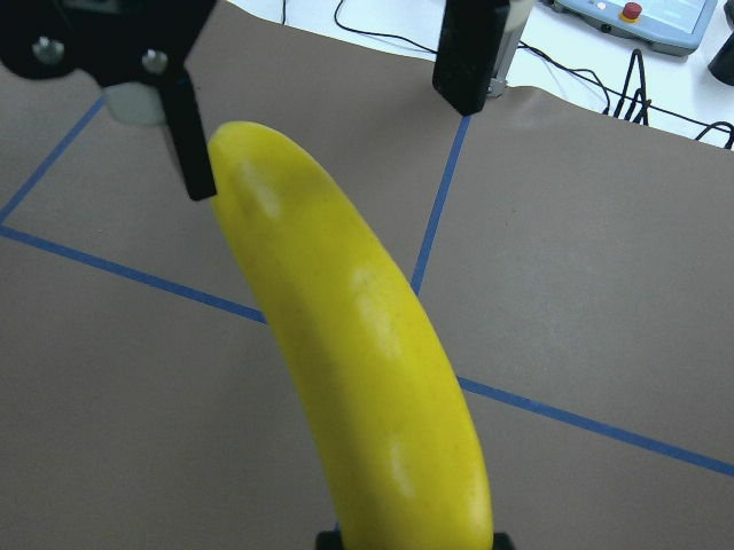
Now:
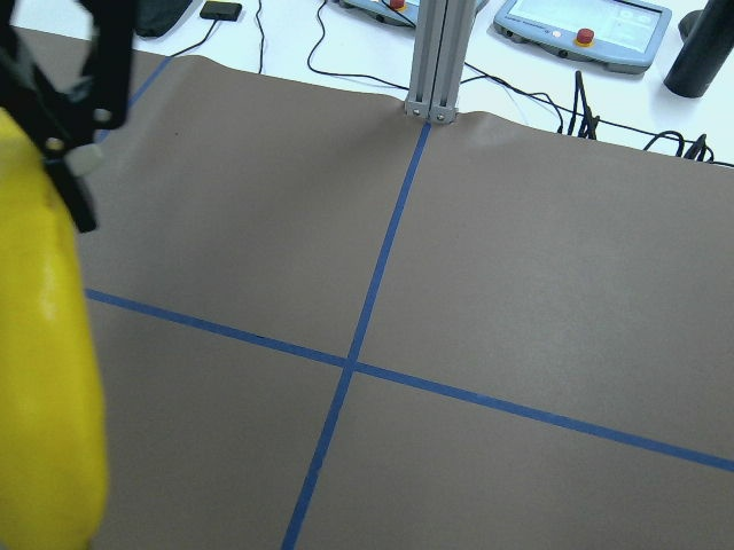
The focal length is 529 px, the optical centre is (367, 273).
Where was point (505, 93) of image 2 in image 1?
[544, 66]
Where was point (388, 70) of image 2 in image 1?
[420, 32]
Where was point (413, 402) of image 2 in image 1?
hidden
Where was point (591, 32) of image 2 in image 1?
[638, 7]
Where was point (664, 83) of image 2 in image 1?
[709, 68]
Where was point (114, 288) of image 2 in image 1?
[132, 258]
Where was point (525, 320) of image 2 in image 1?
[578, 320]
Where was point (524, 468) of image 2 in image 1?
[578, 481]
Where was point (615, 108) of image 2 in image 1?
[659, 92]
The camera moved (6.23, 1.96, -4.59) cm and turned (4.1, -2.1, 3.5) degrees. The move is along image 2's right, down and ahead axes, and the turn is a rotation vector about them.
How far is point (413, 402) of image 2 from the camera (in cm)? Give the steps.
In image 1: hidden, so can't triangulate
Estimated depth ~ 48.7 cm
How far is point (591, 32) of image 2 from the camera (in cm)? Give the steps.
In image 1: (638, 7)
Lens distortion: small
With the camera's turn undone = (638, 7) rotated by (-4.1, 2.1, -3.5) degrees = (638, 32)
Shift in x = 638 - 591 = 47 px
Pixels from centre = 638 - 367 = 271 px
Depth = (focal length * move right - pixels from centre * move ahead) / shift = (529 * 6.23 - 271 * (-4.59)) / 47 = (3295.67 - (-1243.89)) / 47 = 4539.56 / 47 = 96.6 cm
